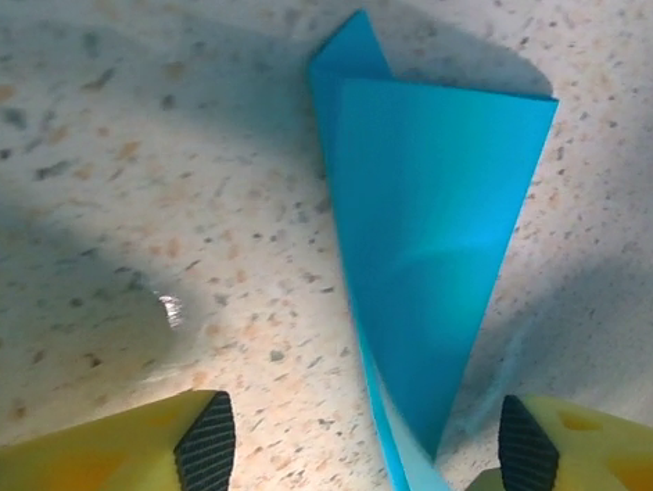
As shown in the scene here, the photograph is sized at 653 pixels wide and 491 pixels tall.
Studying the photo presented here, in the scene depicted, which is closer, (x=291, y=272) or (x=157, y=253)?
(x=157, y=253)

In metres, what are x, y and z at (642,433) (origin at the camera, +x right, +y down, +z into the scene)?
(0.043, 0.026, 0.072)

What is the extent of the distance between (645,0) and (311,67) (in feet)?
0.367

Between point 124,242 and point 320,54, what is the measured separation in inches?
1.68

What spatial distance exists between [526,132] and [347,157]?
0.056 meters

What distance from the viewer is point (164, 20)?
71 mm

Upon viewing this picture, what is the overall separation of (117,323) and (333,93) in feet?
0.171

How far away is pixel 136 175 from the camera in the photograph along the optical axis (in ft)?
0.261

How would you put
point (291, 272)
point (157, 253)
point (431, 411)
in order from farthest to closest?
point (431, 411), point (291, 272), point (157, 253)

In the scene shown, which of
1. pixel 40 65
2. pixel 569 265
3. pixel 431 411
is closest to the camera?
pixel 40 65

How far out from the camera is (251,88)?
0.083 m

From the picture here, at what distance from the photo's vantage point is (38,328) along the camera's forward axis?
8.2 centimetres

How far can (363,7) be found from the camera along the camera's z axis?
3.47 inches

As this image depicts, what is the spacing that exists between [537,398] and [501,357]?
0.114 m

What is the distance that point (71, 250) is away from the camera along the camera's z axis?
0.079m

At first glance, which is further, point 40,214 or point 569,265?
point 569,265

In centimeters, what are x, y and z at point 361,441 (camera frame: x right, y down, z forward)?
(1.0, 5.7, 15.9)

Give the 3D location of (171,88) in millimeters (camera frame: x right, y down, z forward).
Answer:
(-22, -22, 76)

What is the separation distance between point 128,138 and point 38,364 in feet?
0.123

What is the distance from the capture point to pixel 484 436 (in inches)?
8.70

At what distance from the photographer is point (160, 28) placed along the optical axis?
0.071 m

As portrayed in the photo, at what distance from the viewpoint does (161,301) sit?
0.305 ft

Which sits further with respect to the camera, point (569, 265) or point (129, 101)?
point (569, 265)
